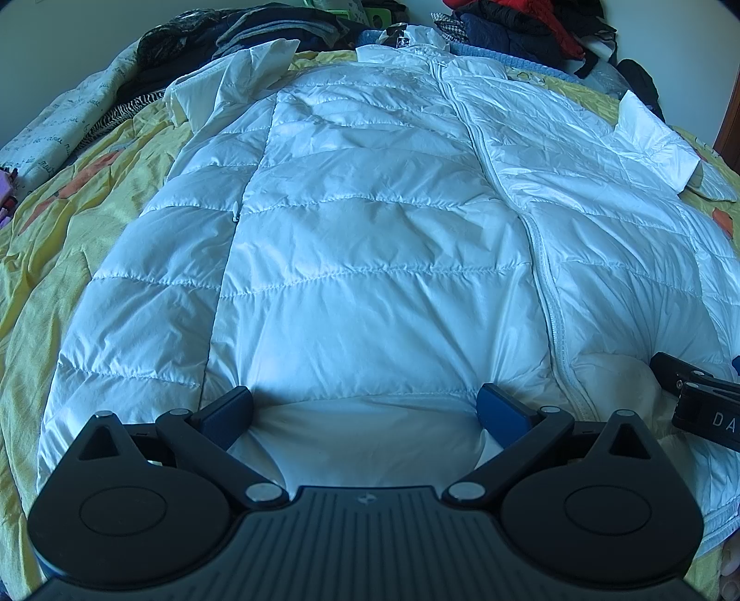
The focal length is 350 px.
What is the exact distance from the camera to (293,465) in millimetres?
126

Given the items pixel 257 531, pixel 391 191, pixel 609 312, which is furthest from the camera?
pixel 391 191

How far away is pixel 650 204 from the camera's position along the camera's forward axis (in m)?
0.211

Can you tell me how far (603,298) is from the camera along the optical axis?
0.159 metres

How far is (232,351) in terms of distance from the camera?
0.512 feet

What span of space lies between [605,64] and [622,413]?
6.454 feet

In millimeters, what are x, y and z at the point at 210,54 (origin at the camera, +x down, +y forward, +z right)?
(-585, 579, -363)

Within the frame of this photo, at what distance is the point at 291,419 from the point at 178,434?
2.55 inches

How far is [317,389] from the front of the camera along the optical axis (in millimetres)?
146

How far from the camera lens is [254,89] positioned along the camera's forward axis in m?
0.296

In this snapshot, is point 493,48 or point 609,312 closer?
point 609,312

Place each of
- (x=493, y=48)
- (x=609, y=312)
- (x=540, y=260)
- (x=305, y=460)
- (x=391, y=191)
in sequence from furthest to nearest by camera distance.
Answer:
(x=493, y=48) > (x=391, y=191) > (x=540, y=260) > (x=609, y=312) > (x=305, y=460)

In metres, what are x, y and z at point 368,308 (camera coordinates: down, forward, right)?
(0.000, 0.161, 0.001)

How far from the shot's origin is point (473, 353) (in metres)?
0.156

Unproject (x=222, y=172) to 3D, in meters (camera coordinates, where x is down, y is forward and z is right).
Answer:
(-0.101, 0.228, -0.108)

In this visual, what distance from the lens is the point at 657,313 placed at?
6.38 inches

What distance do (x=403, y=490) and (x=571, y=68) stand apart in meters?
1.936

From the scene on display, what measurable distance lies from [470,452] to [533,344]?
0.063 meters

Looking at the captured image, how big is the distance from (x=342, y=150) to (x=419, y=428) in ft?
0.637

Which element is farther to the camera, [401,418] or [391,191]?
[391,191]

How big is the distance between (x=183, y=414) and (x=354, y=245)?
0.119 meters

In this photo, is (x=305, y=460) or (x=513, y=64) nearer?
(x=305, y=460)

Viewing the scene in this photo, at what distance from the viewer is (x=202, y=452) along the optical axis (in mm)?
72
